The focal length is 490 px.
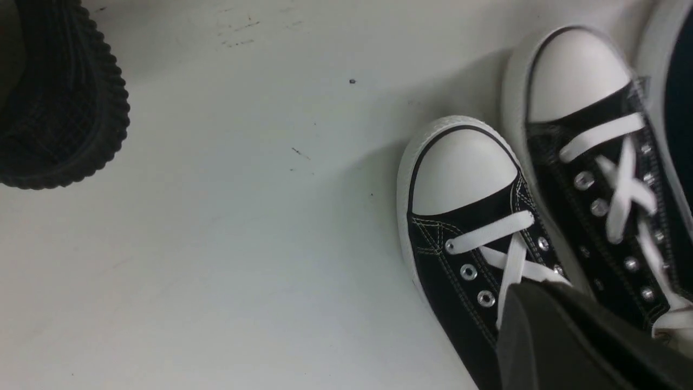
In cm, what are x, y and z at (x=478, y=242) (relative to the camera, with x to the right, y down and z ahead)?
(7.7, 2.5, 29.3)

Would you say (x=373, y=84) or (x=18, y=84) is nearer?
(x=18, y=84)

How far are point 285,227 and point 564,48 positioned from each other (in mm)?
218

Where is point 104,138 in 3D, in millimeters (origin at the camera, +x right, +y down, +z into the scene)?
(-123, -32, 247)

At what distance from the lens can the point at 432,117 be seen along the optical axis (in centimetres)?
35.3

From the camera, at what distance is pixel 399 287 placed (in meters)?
0.356

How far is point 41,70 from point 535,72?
271 millimetres

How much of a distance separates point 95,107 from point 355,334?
0.224 metres

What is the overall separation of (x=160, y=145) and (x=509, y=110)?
240 millimetres

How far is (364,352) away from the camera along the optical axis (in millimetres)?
356

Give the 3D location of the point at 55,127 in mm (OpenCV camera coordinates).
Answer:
(-126, -32, 211)

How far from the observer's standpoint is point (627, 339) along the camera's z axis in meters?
0.093

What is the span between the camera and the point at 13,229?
1.096 feet

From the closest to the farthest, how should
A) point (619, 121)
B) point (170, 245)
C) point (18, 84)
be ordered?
point (18, 84)
point (619, 121)
point (170, 245)

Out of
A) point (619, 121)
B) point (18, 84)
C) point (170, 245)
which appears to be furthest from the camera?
point (170, 245)

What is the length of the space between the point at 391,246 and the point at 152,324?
177 millimetres

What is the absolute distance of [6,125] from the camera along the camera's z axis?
0.560 ft

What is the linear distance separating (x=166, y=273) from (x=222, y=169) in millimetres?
82

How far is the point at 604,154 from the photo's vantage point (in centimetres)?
30.0

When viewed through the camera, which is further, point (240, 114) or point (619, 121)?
point (240, 114)

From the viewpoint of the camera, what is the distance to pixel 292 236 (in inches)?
13.71

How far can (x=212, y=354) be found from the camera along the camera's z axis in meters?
0.347
